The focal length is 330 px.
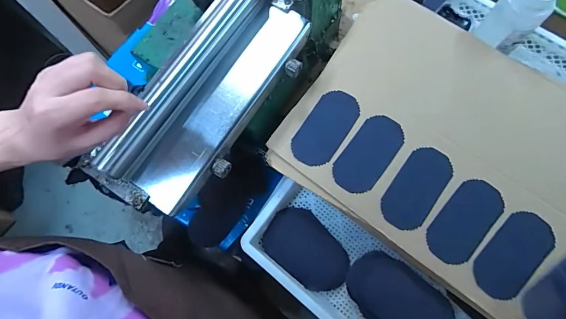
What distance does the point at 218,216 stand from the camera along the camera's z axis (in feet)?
2.088

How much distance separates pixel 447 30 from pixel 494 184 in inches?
9.96

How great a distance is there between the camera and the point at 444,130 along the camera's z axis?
0.508 m

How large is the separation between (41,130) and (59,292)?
0.433ft

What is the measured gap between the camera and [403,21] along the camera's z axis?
55.1 cm

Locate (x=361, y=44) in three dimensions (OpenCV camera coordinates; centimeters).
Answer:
(13.0, -19.1, 55.4)

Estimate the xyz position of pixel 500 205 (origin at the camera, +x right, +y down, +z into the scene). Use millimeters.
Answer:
(311, 65, 475)

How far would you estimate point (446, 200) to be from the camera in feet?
1.591

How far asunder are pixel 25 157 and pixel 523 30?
674mm

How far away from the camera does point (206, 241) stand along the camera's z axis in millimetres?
613

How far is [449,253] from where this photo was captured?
46.1 centimetres

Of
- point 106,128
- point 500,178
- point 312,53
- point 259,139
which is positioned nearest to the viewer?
point 106,128

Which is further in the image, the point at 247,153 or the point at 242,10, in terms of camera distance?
the point at 247,153

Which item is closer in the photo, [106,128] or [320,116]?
[106,128]

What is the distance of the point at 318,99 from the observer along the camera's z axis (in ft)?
1.766

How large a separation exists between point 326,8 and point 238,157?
0.324 m

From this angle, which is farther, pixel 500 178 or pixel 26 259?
pixel 500 178

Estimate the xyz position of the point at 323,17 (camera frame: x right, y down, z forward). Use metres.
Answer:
(0.071, -0.249, 0.585)

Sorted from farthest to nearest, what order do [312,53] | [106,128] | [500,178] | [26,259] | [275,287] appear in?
[275,287] > [312,53] > [500,178] > [106,128] > [26,259]

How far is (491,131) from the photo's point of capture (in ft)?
1.622

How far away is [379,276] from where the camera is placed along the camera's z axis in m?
0.518

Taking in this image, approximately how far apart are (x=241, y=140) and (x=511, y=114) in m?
0.475

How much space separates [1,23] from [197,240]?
1.446 metres
